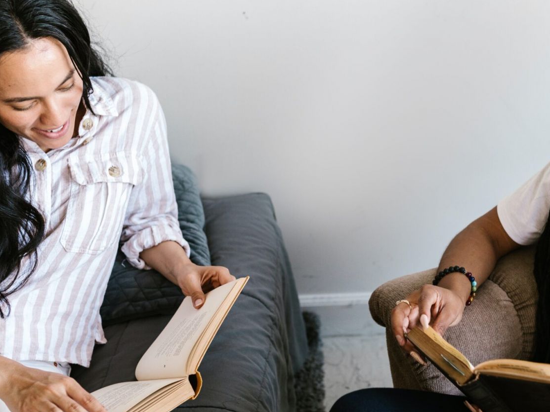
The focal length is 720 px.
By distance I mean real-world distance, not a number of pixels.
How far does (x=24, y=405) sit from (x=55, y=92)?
18.7 inches

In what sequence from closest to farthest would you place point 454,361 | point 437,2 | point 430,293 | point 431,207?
point 454,361 → point 430,293 → point 437,2 → point 431,207

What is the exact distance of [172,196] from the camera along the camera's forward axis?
1485 millimetres

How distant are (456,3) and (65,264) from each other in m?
1.01

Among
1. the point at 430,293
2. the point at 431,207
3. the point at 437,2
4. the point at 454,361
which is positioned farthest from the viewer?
the point at 431,207

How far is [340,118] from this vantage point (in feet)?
5.83

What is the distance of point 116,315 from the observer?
4.72 ft

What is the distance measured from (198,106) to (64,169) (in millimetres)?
538

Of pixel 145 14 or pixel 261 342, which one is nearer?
pixel 261 342

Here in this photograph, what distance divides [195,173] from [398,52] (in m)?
0.61

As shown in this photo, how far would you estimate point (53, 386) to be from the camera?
1019 millimetres

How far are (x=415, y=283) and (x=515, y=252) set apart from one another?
0.22 m

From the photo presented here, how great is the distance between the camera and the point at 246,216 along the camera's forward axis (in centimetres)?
173

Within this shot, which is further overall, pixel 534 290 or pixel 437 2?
pixel 437 2

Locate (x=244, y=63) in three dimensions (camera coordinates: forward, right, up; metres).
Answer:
(1.71, -0.07, 0.34)

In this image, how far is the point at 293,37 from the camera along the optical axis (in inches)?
65.7

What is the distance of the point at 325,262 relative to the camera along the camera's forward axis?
80.3 inches

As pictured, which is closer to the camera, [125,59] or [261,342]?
[261,342]

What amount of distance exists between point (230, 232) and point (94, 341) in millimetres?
408

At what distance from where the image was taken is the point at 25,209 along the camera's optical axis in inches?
49.2

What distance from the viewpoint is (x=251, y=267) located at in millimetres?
1571

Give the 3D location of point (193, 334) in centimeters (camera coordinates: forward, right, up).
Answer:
(107, -12, -19)

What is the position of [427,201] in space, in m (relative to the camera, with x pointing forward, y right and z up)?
(1.90, 0.41, 0.01)
